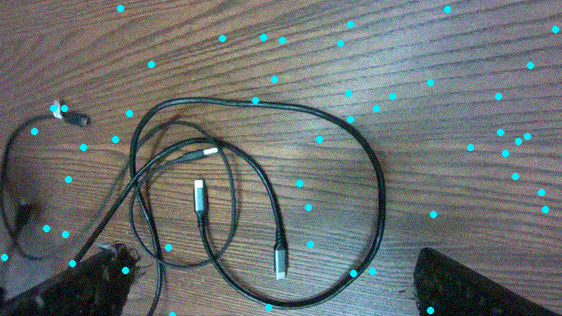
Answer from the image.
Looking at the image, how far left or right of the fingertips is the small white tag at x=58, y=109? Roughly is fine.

Left by 23 centimetres.

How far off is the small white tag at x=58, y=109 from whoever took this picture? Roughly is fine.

30 centimetres.

